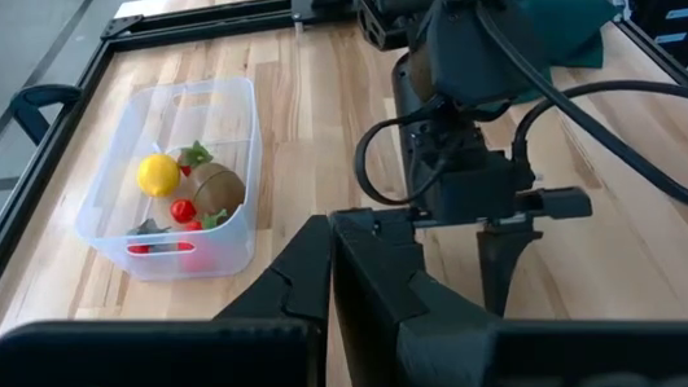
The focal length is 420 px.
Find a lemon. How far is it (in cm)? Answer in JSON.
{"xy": [158, 171], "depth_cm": 42.0}
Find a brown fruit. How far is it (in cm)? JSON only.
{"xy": [219, 188], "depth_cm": 40.0}
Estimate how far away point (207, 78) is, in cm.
61.2
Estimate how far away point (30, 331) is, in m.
0.034
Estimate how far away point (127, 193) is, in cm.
47.3
